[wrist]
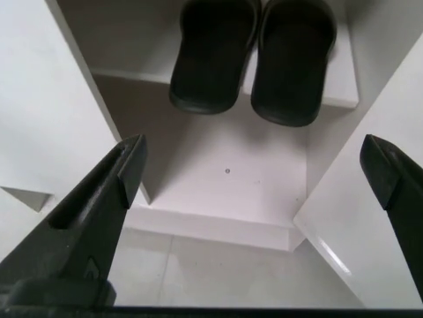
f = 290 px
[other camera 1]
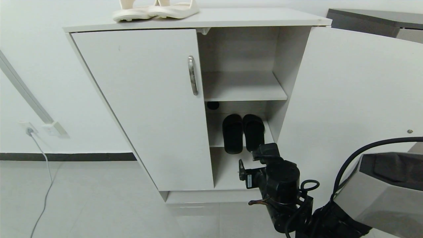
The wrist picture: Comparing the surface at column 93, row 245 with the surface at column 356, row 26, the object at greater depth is the surface at column 356, row 26.
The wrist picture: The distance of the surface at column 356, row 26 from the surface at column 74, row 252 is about 33.7 cm.
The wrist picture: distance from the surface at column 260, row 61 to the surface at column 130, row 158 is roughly 21.3 cm
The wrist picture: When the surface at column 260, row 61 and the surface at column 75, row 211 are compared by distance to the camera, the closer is the surface at column 75, row 211.
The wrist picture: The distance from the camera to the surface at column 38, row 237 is 7.5 cm.
